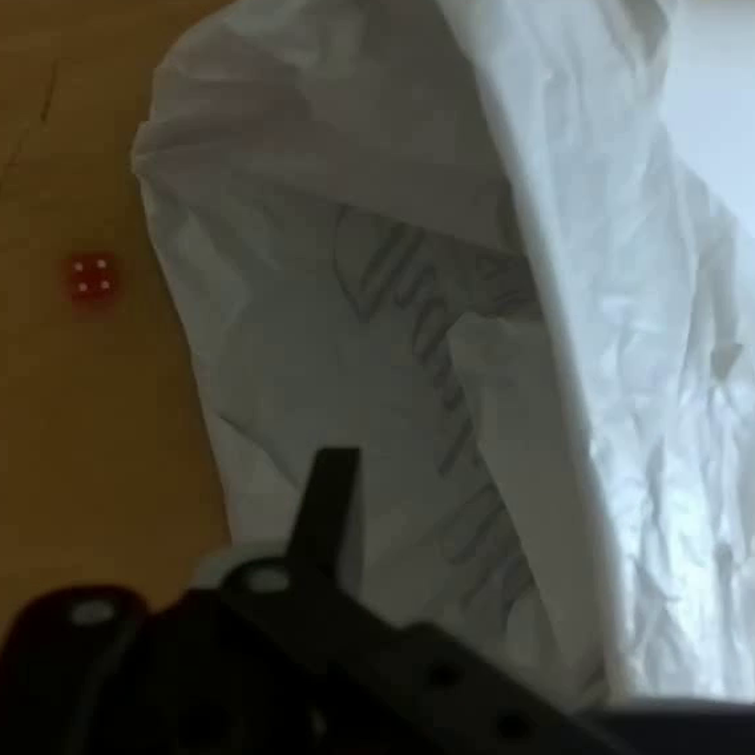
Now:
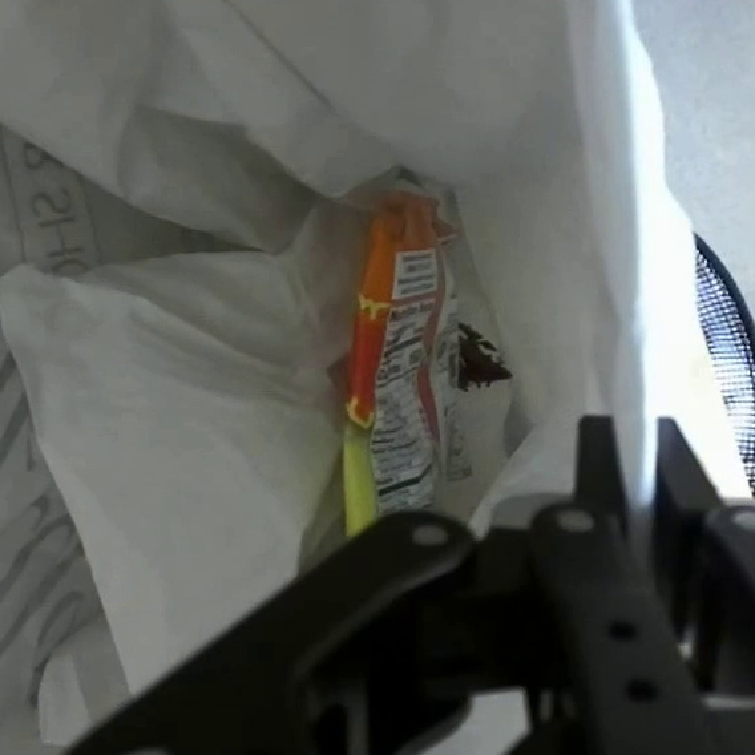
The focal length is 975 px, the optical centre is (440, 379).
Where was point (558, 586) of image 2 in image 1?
on the gripper
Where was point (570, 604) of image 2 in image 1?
on the gripper
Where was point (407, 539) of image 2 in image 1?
on the gripper
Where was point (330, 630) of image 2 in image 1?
on the gripper
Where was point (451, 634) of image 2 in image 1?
on the gripper
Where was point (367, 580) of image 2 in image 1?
on the gripper
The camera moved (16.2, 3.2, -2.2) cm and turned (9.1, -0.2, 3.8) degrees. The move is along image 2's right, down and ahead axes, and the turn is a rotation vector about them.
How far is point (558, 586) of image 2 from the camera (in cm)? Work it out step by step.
In image 1: it moves with the camera, so can't triangulate
Depth by eye ~ 10.9 cm
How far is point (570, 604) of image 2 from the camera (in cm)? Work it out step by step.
In image 1: it moves with the camera, so can't triangulate
Depth by eye ~ 10.3 cm
